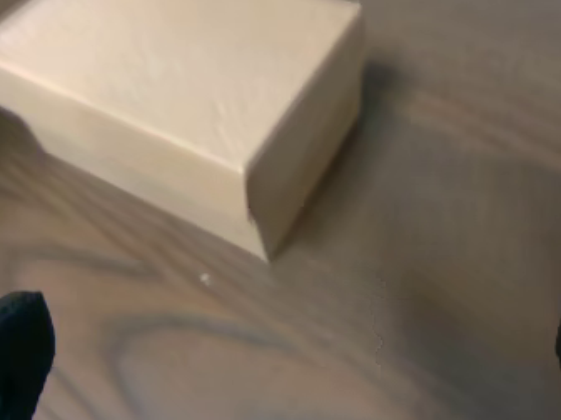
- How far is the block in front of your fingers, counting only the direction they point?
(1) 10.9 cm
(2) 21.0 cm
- 2
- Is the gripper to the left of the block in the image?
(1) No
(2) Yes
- 1
